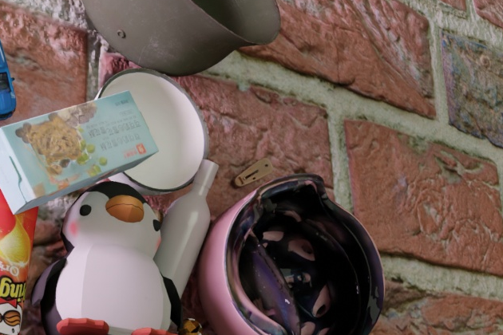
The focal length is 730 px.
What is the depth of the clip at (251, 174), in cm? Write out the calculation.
Edges: (233, 184), (272, 163)
True span ≈ 6.0 cm
Apparent span = √((272 - 233)² + (184 - 163)²) = 44 px
Depth = focal length · true span / apparent span = 730 · 6.0 / 44 = 99.5 cm
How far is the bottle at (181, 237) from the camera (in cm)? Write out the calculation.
Edges: (211, 160), (165, 283)
True span ≈ 15.0 cm
Apparent span = √((211 - 165)² + (283 - 160)²) = 131 px
Depth = focal length · true span / apparent span = 730 · 15.0 / 131 = 83.6 cm
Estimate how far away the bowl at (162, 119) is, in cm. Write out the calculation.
Edges: (150, 70), (150, 195)
True span ≈ 14.9 cm
Apparent span = 195 - 70 = 125 px
Depth = focal length · true span / apparent span = 730 · 14.9 / 125 = 87.0 cm
